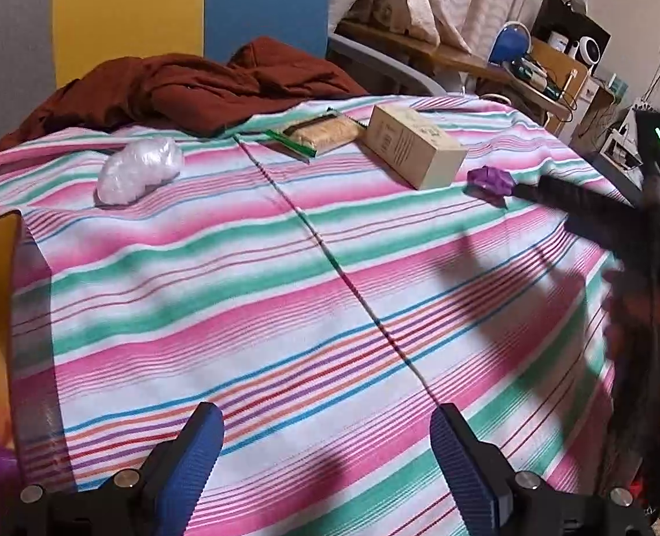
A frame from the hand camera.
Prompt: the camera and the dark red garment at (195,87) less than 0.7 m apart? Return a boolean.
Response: True

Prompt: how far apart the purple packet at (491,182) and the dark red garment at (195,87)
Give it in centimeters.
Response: Approximately 32.3 cm

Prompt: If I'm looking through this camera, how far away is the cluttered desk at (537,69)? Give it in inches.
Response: Approximately 57.0 in

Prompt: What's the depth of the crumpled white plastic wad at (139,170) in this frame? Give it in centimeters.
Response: Approximately 23.5 cm

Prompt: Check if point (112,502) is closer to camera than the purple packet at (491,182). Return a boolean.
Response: True

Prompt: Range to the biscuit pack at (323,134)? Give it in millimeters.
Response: Approximately 334 mm

